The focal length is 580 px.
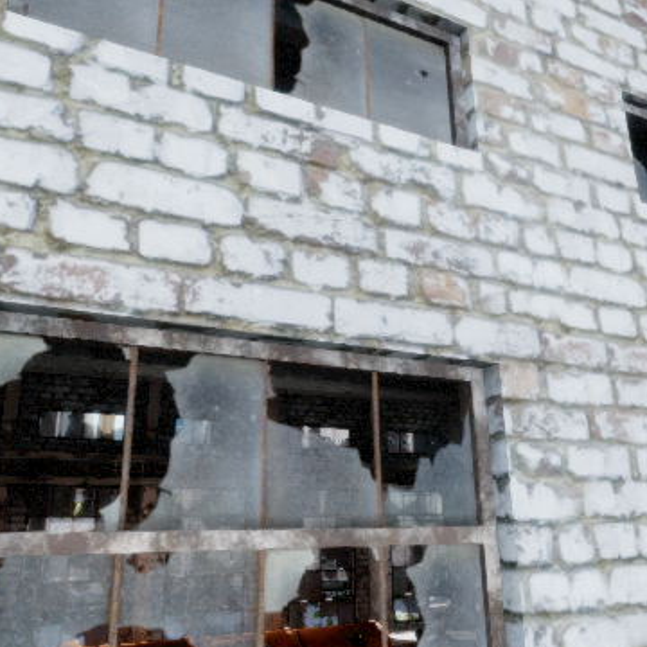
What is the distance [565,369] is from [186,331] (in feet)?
8.13

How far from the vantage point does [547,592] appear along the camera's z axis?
325 centimetres

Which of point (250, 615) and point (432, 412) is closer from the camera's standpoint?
point (250, 615)

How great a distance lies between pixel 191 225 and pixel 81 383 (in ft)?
60.8

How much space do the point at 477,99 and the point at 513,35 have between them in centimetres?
83

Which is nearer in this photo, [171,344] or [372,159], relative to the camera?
[171,344]

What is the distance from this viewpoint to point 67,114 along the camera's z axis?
2830mm

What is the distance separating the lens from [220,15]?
5.80 meters

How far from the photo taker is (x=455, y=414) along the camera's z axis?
482 centimetres

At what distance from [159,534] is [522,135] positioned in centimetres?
364

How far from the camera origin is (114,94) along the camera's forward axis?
2.97m

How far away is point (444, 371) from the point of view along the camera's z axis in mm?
3575

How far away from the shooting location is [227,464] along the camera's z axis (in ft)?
65.6

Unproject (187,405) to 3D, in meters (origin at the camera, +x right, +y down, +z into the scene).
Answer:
(-5.07, 3.08, 20.98)

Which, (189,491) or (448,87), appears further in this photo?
(189,491)

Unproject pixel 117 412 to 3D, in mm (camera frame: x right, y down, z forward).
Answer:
(-7303, 3187, 19879)

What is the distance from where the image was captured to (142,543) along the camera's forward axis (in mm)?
2531

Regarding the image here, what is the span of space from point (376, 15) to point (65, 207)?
8.77ft

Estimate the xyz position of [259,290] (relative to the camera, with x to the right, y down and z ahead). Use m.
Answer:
(-0.34, -0.16, 3.01)

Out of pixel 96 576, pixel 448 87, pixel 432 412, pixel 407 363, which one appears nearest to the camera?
pixel 407 363

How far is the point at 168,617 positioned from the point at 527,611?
3534 cm

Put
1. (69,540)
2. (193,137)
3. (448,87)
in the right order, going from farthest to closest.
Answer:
1. (448,87)
2. (193,137)
3. (69,540)

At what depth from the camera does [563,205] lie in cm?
430
